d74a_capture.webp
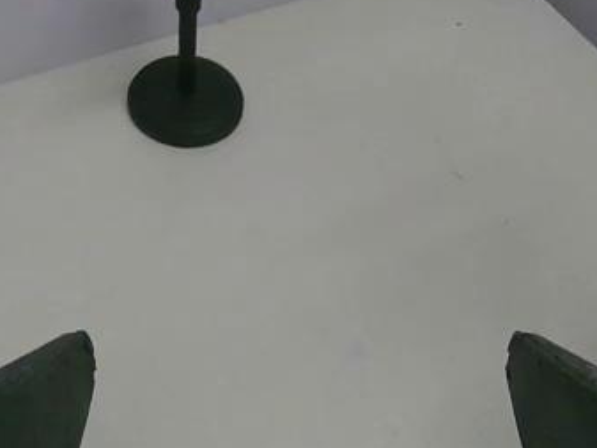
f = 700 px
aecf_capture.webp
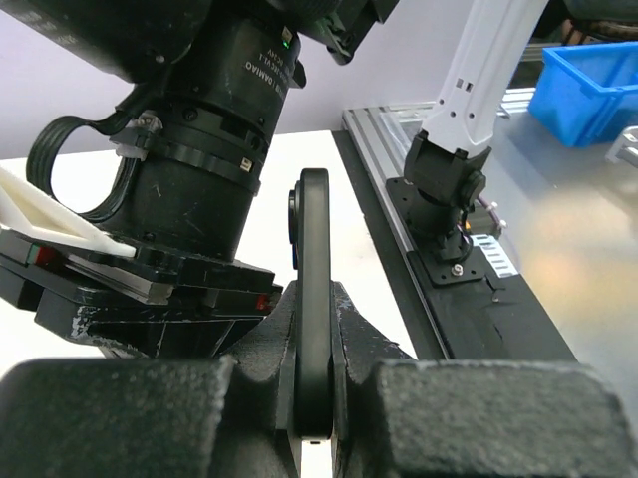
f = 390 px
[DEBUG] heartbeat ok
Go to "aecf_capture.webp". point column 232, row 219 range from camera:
15.9 centimeters
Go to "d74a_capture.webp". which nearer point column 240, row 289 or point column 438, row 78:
point column 240, row 289
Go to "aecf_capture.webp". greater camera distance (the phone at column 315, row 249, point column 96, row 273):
point column 96, row 273
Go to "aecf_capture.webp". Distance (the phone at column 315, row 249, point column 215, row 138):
7.6 centimeters
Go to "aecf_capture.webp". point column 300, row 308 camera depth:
9.0 centimeters
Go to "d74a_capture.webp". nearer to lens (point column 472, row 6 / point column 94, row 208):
point column 94, row 208
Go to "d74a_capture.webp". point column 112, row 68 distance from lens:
69.9 centimeters
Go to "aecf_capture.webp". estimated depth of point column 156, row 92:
14.6 centimeters
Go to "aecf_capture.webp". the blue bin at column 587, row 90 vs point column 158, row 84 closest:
point column 158, row 84
